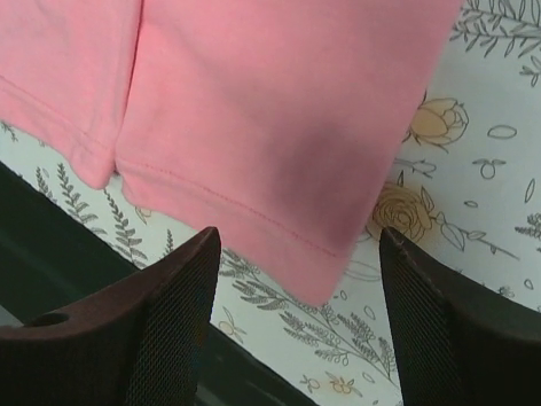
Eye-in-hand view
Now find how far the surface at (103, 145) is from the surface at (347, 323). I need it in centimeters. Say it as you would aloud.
Fourteen centimetres

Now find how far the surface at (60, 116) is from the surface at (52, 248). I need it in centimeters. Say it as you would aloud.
Nine centimetres

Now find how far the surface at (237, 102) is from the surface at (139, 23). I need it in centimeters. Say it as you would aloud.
Five centimetres

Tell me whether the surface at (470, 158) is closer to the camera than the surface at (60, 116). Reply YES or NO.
YES

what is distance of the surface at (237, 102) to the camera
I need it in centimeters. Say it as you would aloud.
Eighteen centimetres

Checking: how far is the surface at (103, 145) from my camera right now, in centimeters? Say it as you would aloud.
Twenty-one centimetres

